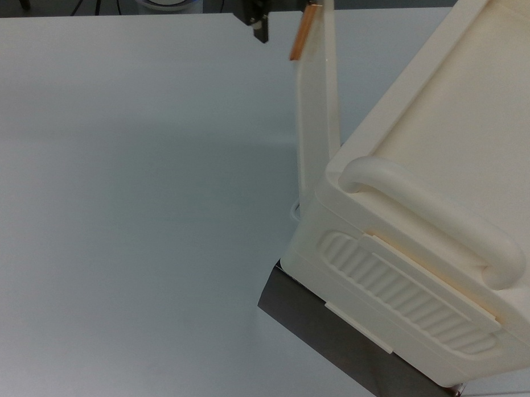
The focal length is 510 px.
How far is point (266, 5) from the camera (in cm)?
57.4
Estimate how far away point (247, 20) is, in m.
0.573
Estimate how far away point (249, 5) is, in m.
0.556
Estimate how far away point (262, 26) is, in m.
0.603
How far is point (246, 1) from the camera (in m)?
0.551
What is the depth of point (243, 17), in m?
0.577
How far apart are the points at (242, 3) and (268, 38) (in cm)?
7.8
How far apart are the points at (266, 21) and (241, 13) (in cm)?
3.3
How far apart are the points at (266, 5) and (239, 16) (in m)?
0.032
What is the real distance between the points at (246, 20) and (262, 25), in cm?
3.5
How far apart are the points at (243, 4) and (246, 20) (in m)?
0.023
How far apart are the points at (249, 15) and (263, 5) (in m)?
0.023
